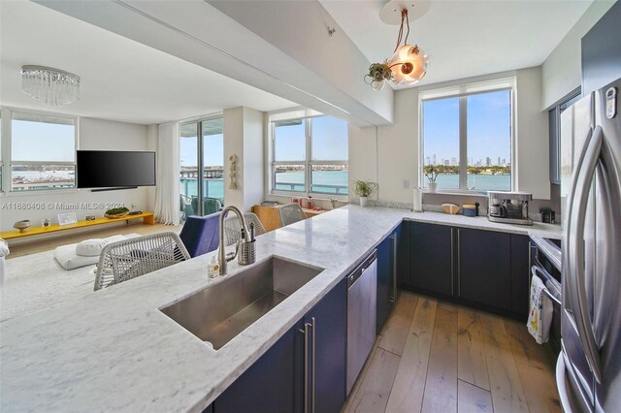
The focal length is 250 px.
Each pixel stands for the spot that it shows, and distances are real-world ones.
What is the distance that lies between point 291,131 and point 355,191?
198 cm

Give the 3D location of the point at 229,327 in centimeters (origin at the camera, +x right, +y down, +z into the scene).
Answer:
(-39, 59, 120)

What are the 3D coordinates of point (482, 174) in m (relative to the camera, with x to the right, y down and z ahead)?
(2.11, -0.39, 3.01)

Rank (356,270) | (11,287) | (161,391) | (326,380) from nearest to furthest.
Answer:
1. (161,391)
2. (326,380)
3. (356,270)
4. (11,287)

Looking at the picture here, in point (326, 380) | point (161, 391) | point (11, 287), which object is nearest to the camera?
point (161, 391)

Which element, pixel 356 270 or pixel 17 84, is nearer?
pixel 356 270

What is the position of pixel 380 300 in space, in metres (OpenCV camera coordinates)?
(0.57, 0.76, 1.99)

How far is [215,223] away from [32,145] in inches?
203

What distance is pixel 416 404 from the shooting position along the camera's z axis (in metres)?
1.48

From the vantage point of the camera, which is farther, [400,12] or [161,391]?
[400,12]

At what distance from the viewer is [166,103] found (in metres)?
4.45

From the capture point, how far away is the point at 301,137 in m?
4.69

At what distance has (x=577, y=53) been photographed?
1.81m

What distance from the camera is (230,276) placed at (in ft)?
3.95

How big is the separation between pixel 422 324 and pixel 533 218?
5.56ft

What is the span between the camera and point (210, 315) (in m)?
1.14

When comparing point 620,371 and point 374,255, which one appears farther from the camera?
point 374,255

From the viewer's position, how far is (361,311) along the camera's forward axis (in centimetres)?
156

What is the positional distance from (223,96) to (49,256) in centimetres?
388

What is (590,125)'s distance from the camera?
2.82 feet

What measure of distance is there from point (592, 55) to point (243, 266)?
1.82 metres

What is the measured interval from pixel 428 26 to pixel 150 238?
99.0 inches

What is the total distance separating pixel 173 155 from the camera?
6.12m
